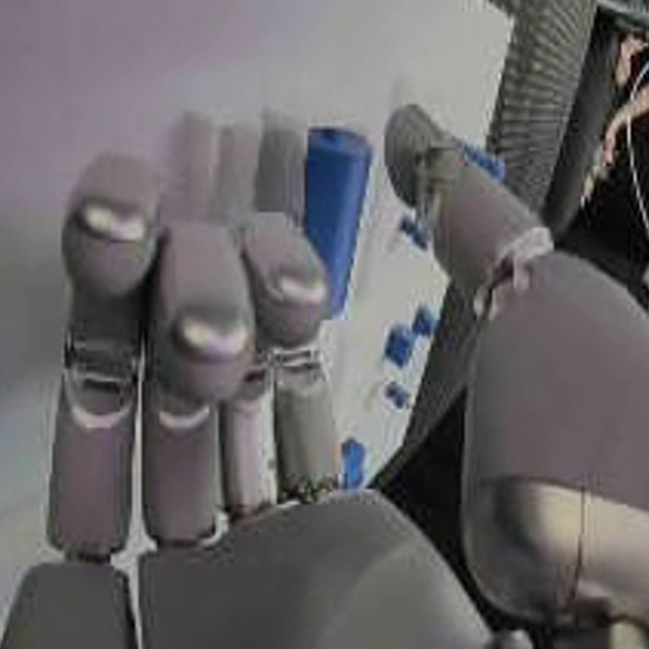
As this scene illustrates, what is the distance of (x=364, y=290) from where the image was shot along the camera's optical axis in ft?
0.797

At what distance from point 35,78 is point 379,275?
20.0 cm

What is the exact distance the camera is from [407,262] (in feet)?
0.889

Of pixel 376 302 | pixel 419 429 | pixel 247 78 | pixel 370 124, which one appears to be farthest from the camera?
pixel 419 429

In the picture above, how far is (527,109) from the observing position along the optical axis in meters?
0.375

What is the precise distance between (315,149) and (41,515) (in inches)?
5.97

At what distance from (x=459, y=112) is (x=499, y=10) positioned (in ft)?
0.243

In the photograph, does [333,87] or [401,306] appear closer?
[333,87]

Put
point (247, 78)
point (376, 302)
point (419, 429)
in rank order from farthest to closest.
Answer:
point (419, 429) → point (376, 302) → point (247, 78)

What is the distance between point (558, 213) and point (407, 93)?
1253 mm

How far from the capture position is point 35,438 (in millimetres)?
120

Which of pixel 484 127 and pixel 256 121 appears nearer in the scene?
pixel 256 121

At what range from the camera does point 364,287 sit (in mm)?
242

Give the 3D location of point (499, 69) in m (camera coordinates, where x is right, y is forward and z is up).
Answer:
(0.136, 0.276, 0.156)

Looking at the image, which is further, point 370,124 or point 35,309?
point 370,124

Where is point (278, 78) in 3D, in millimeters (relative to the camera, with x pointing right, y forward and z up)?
(-17, 136, 69)

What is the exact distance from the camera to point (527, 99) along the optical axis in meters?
0.363

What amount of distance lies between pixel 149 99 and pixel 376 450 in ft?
1.148

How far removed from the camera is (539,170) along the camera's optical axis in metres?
0.513

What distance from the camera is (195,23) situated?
10.4 cm

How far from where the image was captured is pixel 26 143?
85 mm

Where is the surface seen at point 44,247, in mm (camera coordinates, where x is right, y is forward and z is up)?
(-78, 100, 15)

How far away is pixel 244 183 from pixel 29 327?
0.270 ft
